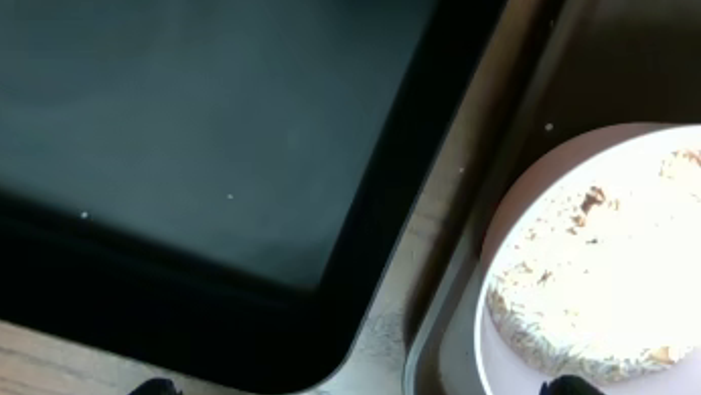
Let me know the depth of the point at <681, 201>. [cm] Roughly 22.4 cm.
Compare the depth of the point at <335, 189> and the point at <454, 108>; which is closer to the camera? The point at <454, 108>.
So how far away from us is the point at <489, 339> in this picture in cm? Roughly 22.4 cm.
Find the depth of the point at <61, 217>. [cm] Roughly 22.8 cm.
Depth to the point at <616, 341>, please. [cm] Roughly 24.1 cm.
